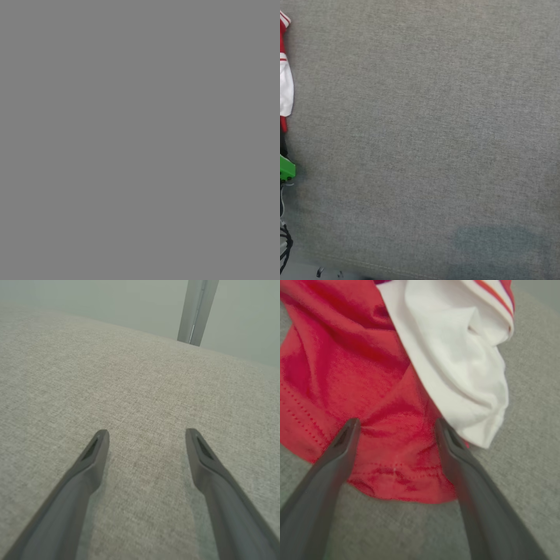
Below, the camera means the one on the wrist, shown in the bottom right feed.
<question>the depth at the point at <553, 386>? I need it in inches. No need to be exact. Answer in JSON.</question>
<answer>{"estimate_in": 4}</answer>
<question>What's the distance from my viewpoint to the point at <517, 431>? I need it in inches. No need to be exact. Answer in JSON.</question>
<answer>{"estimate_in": 4}</answer>
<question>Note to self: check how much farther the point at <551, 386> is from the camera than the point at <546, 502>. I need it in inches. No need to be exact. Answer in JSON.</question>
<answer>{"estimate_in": 1}</answer>
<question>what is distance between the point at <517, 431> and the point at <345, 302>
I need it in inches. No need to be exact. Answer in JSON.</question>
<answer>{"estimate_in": 4}</answer>
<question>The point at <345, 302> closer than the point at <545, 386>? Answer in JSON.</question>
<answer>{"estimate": true}</answer>
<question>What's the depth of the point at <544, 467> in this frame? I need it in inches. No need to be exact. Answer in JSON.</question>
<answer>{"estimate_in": 4}</answer>
